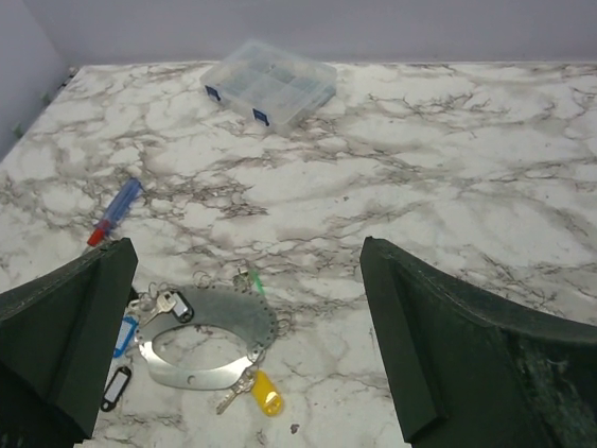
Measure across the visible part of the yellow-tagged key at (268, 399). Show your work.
Real size ≈ 4.1 cm
Endpoints: (254, 378), (278, 413)
Apparent size = √((278 − 254)² + (413 − 378)²) = 42 px
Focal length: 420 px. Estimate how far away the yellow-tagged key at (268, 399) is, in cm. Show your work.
Distance = focal length × real size / apparent size = 420 × 4.1 / 42 = 41.0 cm
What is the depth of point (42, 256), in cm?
60.5
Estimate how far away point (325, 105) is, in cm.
66.4
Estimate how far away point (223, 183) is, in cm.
61.1
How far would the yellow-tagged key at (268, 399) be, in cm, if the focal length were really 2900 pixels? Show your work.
Distance = focal length × real size / apparent size = 2900 × 4.1 / 42 = 283.1 cm
